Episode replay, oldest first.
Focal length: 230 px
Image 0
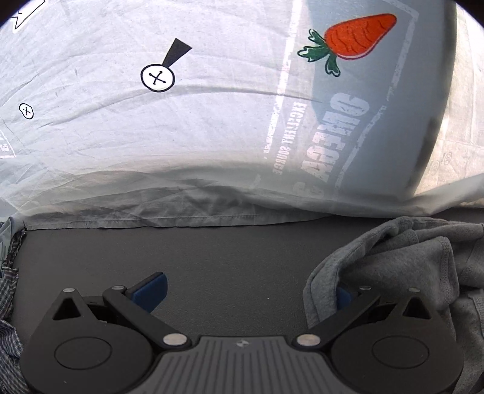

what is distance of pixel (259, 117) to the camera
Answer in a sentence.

It's roughly 17cm from the lens.

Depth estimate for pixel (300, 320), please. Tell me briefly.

About 16cm.

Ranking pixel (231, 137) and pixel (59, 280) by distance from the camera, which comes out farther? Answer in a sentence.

Pixel (59, 280) is more distant.

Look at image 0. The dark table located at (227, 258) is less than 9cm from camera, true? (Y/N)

N

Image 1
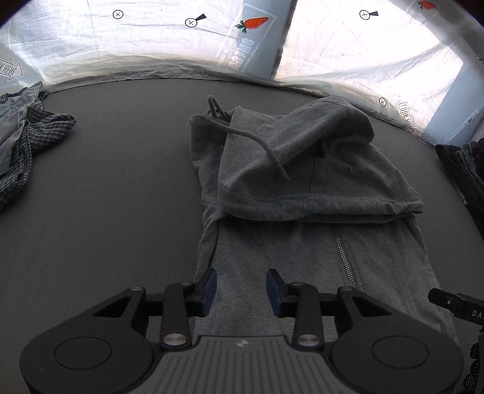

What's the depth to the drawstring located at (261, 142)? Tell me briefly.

23cm.

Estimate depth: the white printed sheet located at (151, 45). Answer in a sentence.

It's roughly 40cm from the lens.

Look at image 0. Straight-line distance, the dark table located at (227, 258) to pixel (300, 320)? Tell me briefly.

Around 9cm.

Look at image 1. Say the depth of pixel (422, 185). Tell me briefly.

Maybe 39cm.

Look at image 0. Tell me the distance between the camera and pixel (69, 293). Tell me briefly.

Maybe 8cm.

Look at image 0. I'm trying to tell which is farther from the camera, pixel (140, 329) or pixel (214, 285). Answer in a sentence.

My answer is pixel (214, 285).

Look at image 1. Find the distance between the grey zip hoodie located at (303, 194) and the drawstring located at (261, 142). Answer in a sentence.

They're about 7cm apart.

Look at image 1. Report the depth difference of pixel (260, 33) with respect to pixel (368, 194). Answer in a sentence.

Pixel (260, 33) is farther by 11cm.

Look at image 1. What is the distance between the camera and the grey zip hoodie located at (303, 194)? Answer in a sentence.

The camera is 24cm from the grey zip hoodie located at (303, 194).

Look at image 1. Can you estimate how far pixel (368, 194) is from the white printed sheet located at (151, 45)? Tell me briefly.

About 57cm, straight-line.

